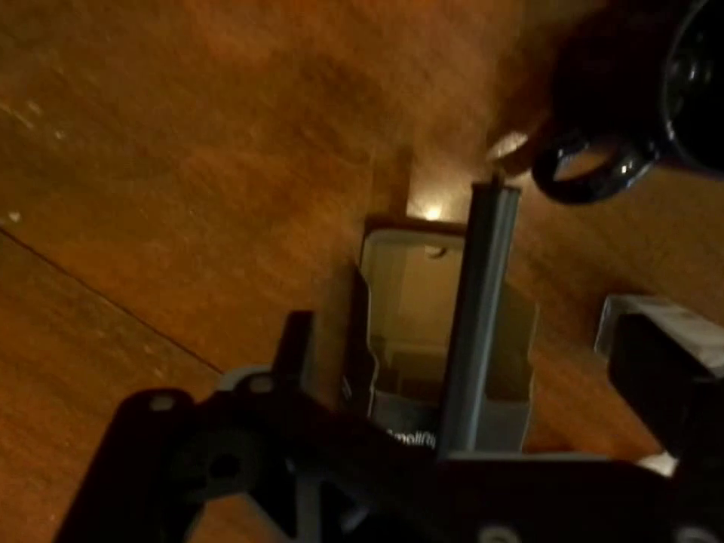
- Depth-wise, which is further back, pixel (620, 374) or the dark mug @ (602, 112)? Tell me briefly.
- The dark mug @ (602, 112), I'd say.
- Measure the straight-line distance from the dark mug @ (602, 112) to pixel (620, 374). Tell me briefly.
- About 161 mm apart.
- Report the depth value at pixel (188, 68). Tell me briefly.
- 283 mm, roughly.
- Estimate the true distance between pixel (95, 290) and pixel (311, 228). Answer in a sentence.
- It comes to 125 mm.
